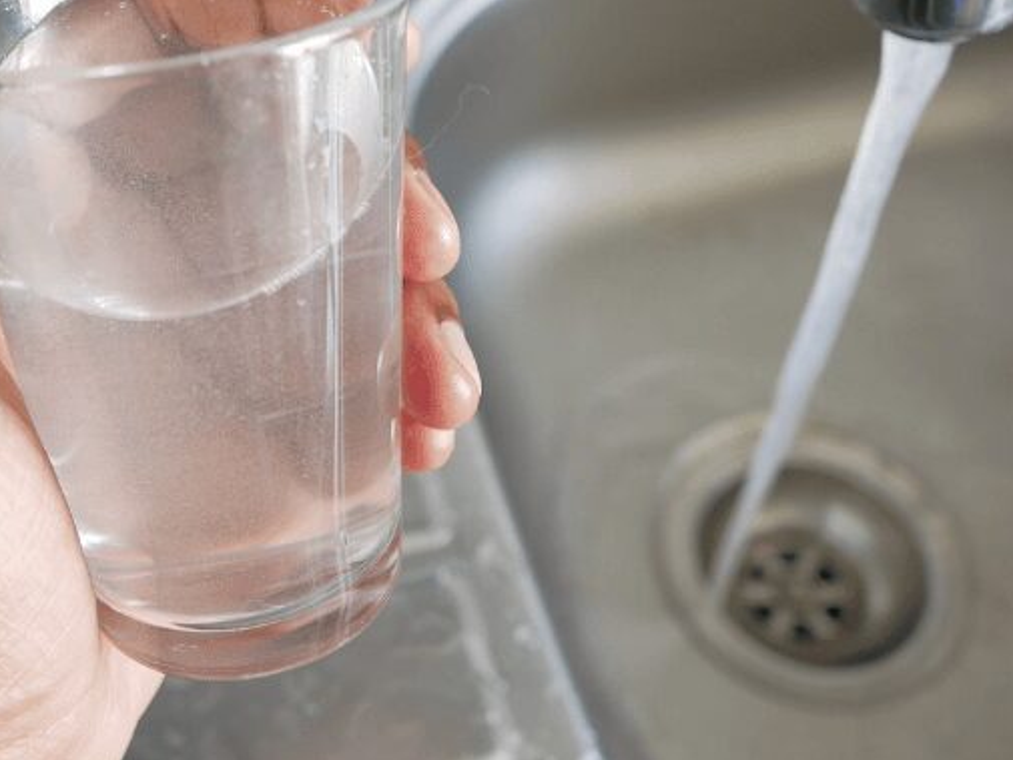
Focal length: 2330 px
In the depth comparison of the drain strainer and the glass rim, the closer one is the glass rim.
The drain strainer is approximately 8.1 centimetres in width.
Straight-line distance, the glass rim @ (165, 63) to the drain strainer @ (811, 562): 31.0 centimetres.
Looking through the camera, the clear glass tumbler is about 37.1 centimetres away.
